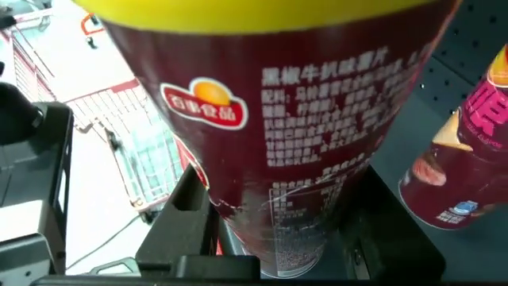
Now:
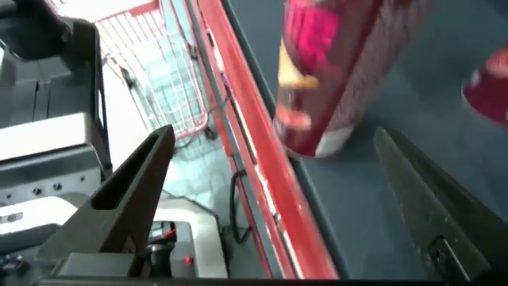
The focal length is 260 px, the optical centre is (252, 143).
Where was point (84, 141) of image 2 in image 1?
[36, 231]
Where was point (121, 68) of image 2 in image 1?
[107, 131]
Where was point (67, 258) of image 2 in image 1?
on the gripper
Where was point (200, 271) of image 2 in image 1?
out of view
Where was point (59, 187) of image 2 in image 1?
[1, 283]
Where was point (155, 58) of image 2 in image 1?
[141, 121]
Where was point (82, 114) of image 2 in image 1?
[40, 202]
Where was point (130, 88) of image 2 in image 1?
[115, 150]
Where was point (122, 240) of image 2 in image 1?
on the gripper
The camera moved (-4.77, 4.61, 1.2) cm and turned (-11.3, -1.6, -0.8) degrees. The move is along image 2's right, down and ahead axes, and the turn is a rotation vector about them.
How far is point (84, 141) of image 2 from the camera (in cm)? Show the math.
In image 1: (36, 231)
Lens distortion: small
With the camera's turn undone = (36, 231) rotated by (11.3, 1.6, 0.8) degrees = (56, 173)
Shift in y = 173 - 141 = 32 px
Pixels from centre = 173 - 143 = 30 px
Depth = (focal length × move down - pixels from centre × move ahead) / shift = (260 × 4.61 - 30 × 1.2) / 32 = (1198.6 - 36) / 32 = 1162.6 / 32 = 36.3 cm
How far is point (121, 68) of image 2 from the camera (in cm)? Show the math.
In image 1: (107, 131)
Lens distortion: small
With the camera's turn undone = (107, 131) rotated by (11.3, 1.6, 0.8) degrees = (113, 77)
Shift in y = 77 - 68 = 9 px, too small to triangulate
Estimated depth ≈ 137.1 cm
